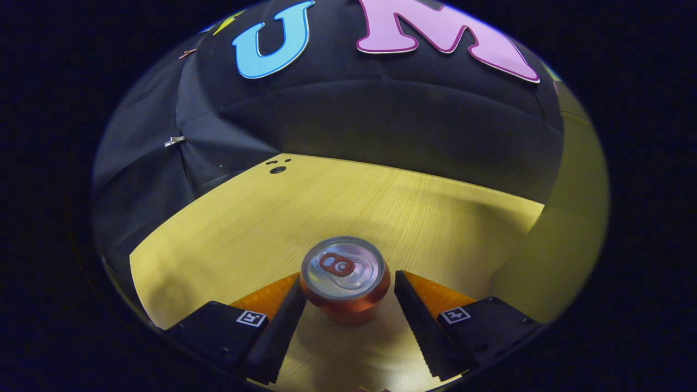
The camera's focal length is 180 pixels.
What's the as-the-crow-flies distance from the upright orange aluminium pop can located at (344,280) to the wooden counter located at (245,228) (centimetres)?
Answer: ~27.7 centimetres
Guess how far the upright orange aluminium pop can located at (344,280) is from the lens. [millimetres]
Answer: ~94 millimetres
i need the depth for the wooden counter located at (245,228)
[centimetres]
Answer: ~29.1 centimetres
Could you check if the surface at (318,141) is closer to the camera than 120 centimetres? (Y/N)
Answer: Y
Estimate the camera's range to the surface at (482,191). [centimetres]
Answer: ~32.8 centimetres
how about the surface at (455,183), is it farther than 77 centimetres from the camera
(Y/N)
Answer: N
